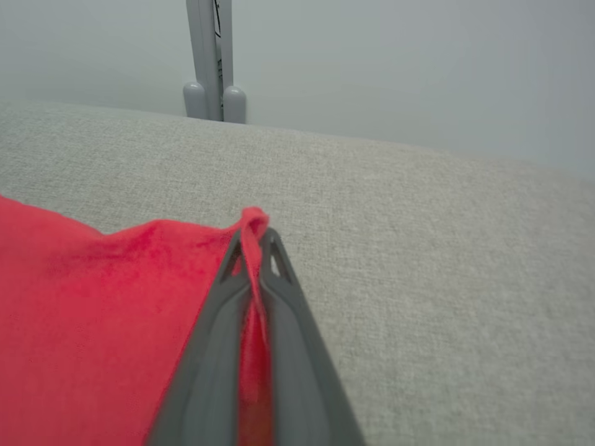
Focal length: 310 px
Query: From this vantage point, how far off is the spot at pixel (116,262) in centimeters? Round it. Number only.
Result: 13
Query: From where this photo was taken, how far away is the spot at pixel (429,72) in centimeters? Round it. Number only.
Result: 45
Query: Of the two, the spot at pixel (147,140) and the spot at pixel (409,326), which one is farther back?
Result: spot at pixel (147,140)
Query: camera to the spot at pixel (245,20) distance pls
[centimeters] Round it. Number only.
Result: 41
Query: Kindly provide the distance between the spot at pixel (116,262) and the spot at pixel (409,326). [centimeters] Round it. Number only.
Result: 14
